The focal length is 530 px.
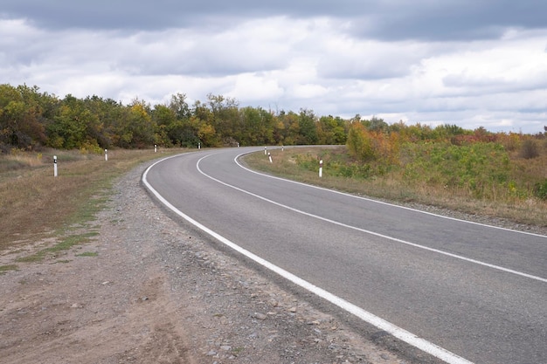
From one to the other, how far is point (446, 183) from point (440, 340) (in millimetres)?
22412

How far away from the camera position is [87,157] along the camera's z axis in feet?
144

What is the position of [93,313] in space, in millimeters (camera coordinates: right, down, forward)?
(-2071, 1522, 6094)

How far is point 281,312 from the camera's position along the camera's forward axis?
5941 millimetres

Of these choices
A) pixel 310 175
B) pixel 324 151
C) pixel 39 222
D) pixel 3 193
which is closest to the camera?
pixel 39 222

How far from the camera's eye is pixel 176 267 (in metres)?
8.07

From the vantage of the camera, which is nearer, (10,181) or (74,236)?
(74,236)

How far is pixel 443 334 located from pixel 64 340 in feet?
12.3

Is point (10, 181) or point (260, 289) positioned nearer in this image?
point (260, 289)

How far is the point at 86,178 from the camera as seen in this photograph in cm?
2444

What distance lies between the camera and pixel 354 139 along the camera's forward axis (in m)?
51.8

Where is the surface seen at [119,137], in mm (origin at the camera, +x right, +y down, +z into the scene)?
(-18484, -5341, 63312)

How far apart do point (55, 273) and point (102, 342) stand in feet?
10.5

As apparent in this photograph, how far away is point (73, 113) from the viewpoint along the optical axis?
54.2 m

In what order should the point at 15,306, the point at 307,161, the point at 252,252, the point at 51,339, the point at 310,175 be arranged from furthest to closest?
the point at 307,161 > the point at 310,175 > the point at 252,252 > the point at 15,306 > the point at 51,339

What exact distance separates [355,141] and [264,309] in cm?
4669

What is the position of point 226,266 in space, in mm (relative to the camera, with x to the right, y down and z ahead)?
(-715, 1296, 8078)

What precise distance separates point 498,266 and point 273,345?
444cm

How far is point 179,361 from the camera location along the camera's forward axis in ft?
15.3

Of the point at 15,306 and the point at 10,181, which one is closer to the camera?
the point at 15,306

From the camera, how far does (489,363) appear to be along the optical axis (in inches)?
177

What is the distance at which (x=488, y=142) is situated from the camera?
6194cm

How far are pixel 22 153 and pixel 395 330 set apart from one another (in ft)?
142
